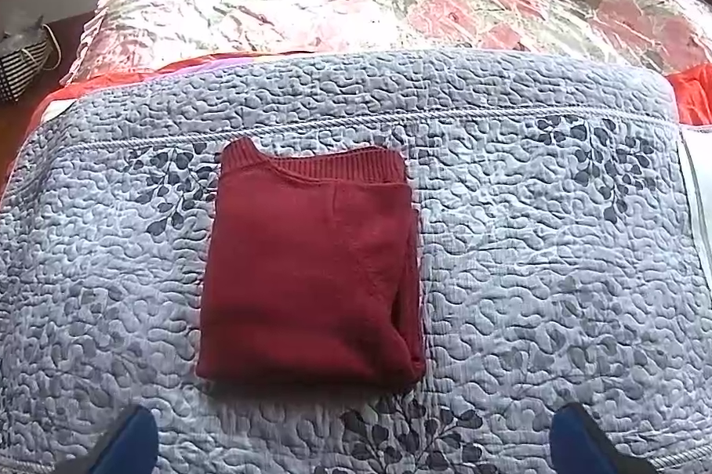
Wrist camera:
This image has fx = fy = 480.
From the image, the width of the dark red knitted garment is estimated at 22.7 centimeters.
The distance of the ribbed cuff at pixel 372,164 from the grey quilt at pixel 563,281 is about 27.0 centimeters.
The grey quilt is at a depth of 52.3 centimeters.
